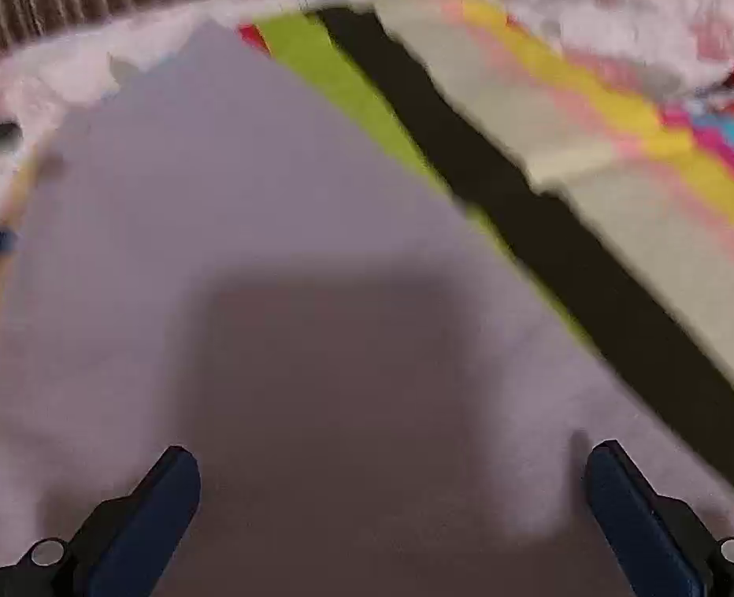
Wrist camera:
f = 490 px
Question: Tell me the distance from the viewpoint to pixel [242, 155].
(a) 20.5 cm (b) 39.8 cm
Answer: a

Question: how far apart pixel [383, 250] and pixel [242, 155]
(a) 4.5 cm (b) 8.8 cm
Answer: b

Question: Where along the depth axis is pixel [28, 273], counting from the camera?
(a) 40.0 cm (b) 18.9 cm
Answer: b

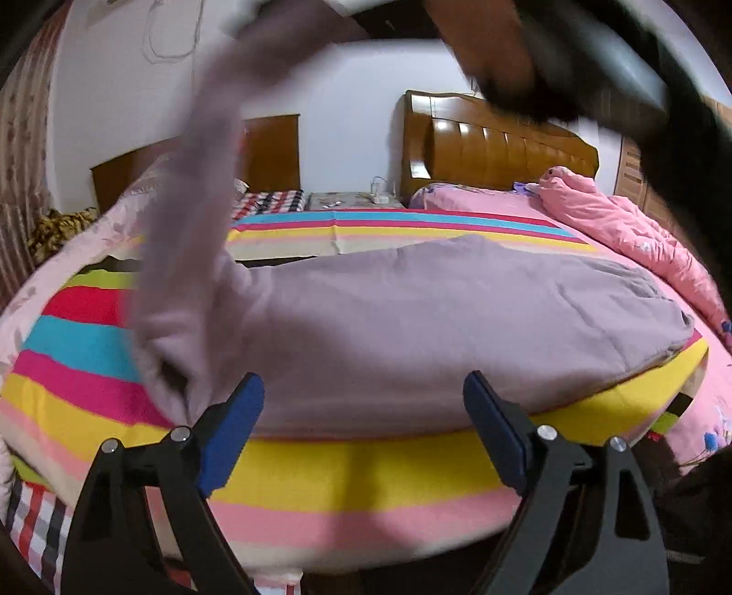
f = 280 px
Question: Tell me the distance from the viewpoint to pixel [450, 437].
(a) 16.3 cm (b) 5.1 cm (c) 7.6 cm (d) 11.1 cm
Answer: a

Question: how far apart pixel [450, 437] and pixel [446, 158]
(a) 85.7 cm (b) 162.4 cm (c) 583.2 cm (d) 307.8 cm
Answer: b

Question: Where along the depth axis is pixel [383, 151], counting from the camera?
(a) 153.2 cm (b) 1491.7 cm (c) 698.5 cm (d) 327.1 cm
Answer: a

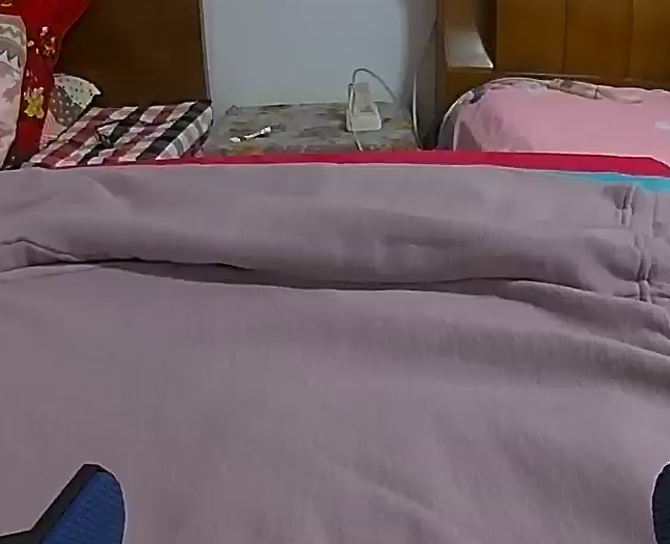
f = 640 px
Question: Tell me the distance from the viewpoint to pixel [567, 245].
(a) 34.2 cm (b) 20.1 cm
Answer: a

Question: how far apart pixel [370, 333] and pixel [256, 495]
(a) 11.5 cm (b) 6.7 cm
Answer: a

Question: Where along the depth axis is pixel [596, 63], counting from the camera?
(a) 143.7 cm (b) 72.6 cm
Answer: a

